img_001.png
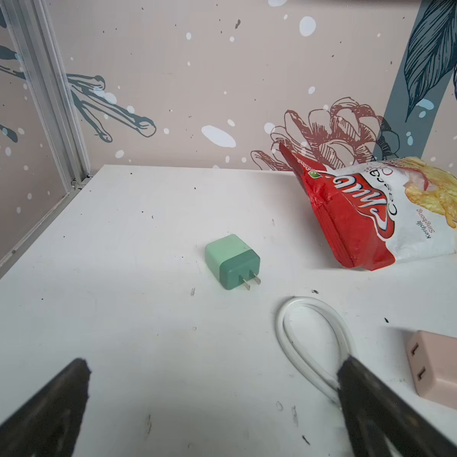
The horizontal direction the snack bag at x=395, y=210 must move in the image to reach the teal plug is left.
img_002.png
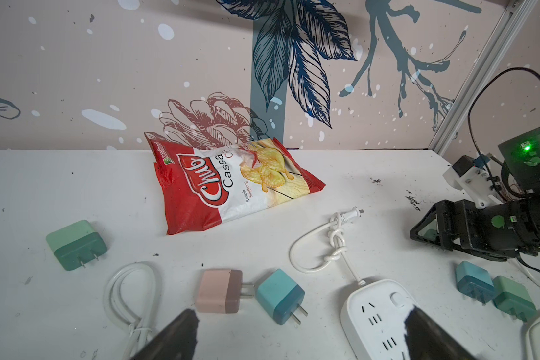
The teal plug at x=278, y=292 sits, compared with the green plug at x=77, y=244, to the right in the photo.
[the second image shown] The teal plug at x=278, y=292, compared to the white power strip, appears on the left side in the image.
